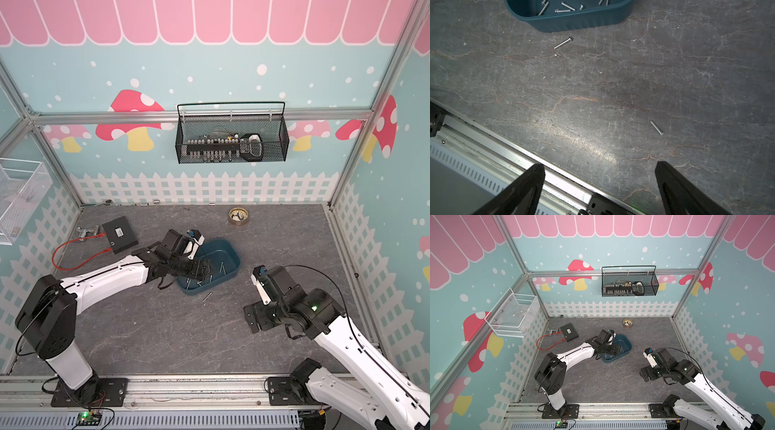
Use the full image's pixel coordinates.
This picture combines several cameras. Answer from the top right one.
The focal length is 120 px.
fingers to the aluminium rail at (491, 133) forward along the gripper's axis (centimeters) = 16.6
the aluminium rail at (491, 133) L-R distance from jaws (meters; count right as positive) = -0.266
